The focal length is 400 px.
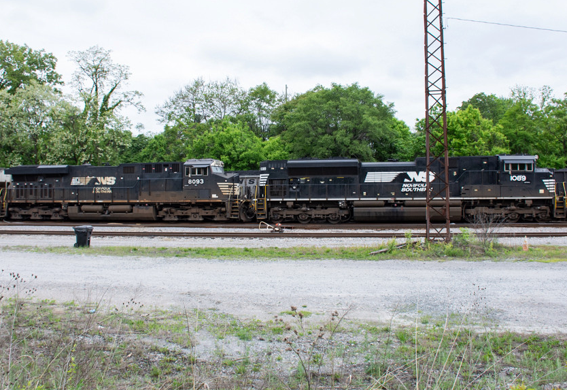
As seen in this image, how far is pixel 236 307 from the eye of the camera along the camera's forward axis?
723 centimetres

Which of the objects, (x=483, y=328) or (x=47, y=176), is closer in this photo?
(x=483, y=328)

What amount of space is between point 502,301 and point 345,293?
2.85 meters

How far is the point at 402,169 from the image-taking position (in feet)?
75.3

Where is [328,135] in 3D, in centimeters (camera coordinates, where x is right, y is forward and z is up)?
(405, 3612, 536)

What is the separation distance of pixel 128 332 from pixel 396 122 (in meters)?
47.3

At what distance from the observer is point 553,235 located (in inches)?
667

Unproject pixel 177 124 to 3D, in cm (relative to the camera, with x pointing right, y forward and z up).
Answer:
(-1198, 4452, 794)

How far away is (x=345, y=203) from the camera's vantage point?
2308 centimetres

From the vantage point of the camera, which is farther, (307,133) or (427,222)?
(307,133)

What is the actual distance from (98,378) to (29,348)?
1744 millimetres

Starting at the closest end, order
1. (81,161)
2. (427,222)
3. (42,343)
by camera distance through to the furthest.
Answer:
(42,343)
(427,222)
(81,161)

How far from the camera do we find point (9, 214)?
2629 cm

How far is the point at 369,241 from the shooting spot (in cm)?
1630

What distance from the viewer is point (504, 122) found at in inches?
1764

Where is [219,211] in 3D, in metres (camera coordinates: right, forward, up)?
(-3.83, 23.93, -0.97)

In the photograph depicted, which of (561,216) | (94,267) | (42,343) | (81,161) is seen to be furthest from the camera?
(81,161)

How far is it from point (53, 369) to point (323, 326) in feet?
11.9

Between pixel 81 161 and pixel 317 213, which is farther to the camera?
pixel 81 161

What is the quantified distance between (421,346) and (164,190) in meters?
20.8

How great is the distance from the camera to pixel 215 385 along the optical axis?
4365 mm

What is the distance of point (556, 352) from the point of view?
525cm

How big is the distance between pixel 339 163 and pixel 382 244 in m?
9.20
